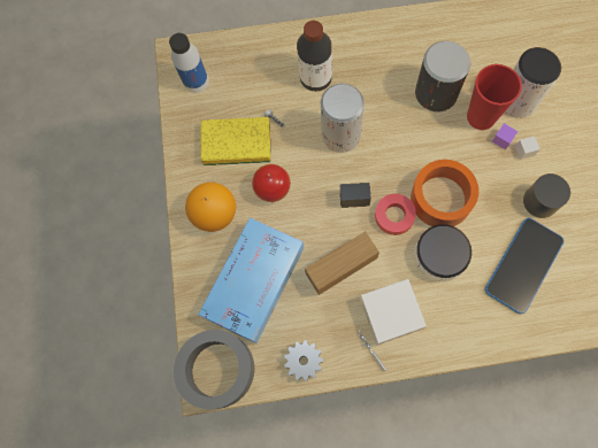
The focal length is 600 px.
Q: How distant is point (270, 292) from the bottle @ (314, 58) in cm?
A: approx. 37.0 cm
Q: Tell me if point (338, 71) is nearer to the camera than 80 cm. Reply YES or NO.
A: NO
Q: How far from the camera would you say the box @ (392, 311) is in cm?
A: approx. 87.9 cm
